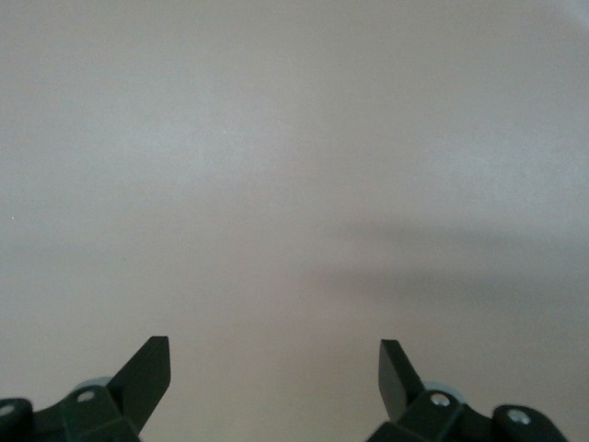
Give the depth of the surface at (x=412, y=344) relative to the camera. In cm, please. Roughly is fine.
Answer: 61
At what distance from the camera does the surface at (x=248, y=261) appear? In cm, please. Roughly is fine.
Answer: 60
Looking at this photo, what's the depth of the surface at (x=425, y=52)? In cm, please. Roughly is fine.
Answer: 56
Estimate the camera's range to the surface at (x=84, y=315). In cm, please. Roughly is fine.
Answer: 61
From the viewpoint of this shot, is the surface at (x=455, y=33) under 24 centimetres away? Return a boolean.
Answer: False
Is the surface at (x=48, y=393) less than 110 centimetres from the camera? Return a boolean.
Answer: True
